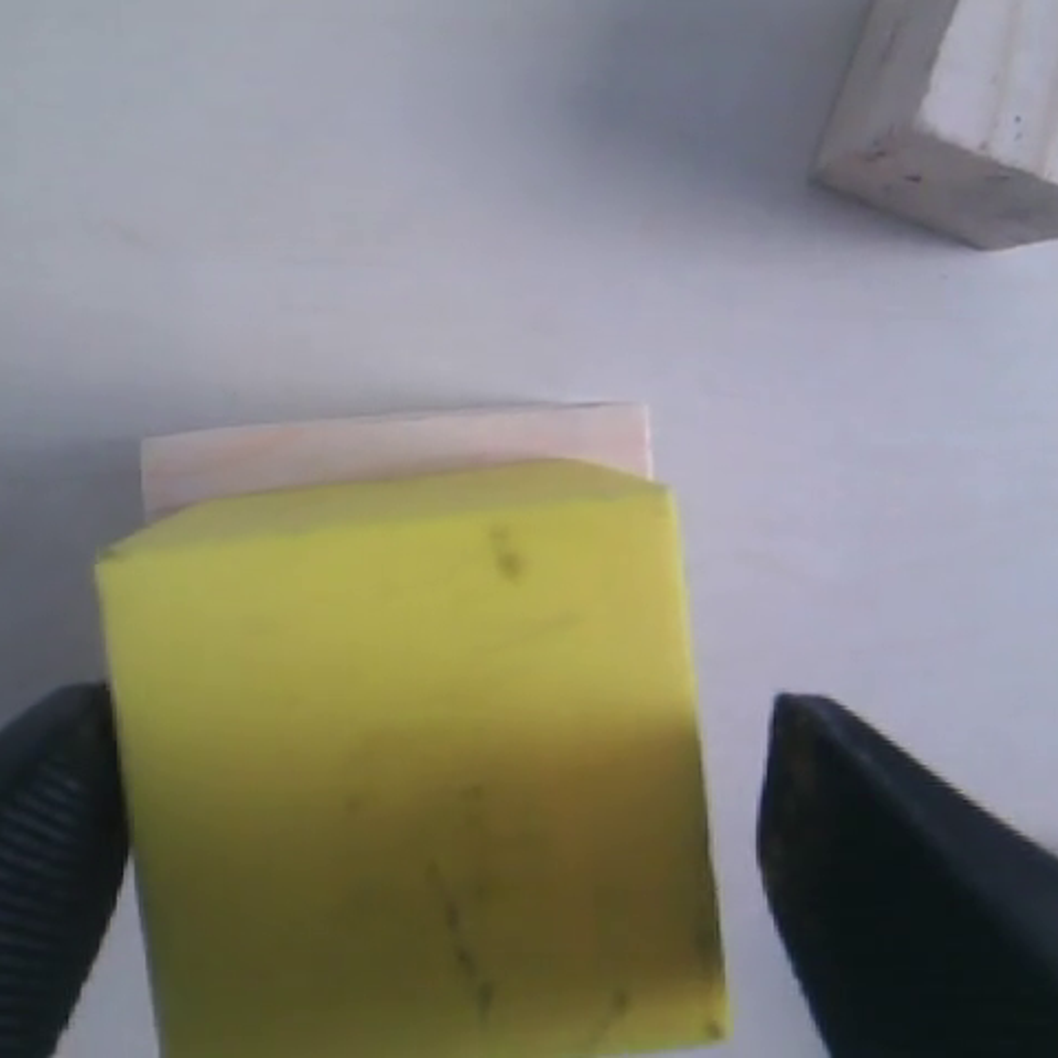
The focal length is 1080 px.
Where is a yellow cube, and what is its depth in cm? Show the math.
Position in the image: (404, 695)
Edges: (131, 804), (697, 745)
Apparent span = sqrt((697 - 131)^2 + (804 - 745)^2) = 569 px
Actual span: about 5.9 cm
Depth = focal length * actual span / apparent span = 1080 * 5.9 / 569 = 11.2 cm
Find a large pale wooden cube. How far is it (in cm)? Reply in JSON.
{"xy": [992, 122], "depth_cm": 20.2}
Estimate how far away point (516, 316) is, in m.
0.246
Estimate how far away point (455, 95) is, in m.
0.241
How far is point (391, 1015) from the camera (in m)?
0.114
